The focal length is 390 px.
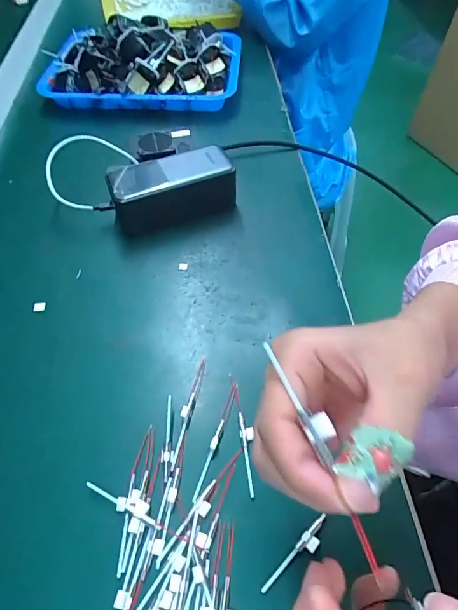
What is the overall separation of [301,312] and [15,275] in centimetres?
28.9

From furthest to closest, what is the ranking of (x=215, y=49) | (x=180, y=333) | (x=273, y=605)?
(x=215, y=49) → (x=180, y=333) → (x=273, y=605)

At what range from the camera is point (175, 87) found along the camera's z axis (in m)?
0.554

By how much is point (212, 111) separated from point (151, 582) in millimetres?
539

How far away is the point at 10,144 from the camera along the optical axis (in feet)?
1.656

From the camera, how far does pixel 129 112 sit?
0.567 metres

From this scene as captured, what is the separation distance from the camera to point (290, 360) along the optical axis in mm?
171

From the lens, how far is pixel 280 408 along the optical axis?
6.29 inches

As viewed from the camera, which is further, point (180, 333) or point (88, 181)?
point (88, 181)

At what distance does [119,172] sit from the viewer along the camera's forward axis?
402 millimetres

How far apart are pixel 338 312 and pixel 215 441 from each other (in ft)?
0.540

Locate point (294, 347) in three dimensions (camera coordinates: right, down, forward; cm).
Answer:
(2.9, 1.9, 17.6)

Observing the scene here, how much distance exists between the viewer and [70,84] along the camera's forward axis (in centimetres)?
55.2

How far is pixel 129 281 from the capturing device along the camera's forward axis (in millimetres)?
388

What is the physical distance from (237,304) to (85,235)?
0.618 feet

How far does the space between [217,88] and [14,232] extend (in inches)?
13.95

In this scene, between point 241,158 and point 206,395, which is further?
point 241,158

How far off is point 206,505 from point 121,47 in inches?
24.33

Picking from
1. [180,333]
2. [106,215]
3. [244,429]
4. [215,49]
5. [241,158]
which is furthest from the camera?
[215,49]

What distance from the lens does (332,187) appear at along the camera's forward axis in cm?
89.1

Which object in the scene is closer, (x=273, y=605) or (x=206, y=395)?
(x=273, y=605)

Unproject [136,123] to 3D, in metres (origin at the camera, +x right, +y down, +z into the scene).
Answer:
(-0.132, -0.260, 0.563)

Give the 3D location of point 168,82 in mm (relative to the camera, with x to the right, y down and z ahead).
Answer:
(-86, -314, 556)
